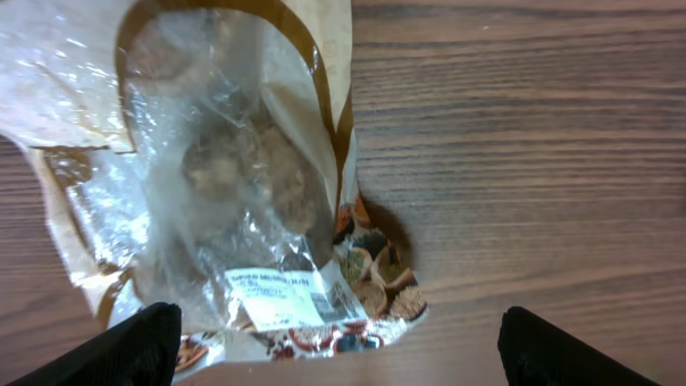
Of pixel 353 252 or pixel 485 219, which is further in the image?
pixel 485 219

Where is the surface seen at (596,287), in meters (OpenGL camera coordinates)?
(0.129, -0.048, -0.187)

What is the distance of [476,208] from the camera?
15.7 centimetres

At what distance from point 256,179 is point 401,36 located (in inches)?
2.58

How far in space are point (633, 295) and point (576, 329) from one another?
3.5 cm

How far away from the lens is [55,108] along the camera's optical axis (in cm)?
12.3

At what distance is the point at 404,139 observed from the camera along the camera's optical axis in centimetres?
13.8

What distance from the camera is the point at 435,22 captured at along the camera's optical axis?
4.53 inches

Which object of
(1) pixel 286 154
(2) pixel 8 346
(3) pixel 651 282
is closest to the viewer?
(1) pixel 286 154

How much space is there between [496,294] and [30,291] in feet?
0.788

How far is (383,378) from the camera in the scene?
238 mm

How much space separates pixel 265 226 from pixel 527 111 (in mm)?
101

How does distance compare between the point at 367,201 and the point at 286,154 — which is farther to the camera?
the point at 367,201

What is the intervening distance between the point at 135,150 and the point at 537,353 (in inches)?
5.26

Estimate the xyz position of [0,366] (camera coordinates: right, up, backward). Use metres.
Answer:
(-0.212, -0.107, -0.228)

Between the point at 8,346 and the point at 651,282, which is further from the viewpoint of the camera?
the point at 8,346

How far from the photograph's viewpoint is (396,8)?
0.370 ft

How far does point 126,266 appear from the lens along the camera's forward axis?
0.467 ft

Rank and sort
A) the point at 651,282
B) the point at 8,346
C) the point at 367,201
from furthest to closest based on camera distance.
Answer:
the point at 8,346 → the point at 651,282 → the point at 367,201

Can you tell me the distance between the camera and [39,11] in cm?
11.3

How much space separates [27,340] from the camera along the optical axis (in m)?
0.213

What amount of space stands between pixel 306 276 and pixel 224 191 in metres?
0.040

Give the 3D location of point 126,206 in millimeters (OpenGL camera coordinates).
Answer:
(-80, -5, -135)
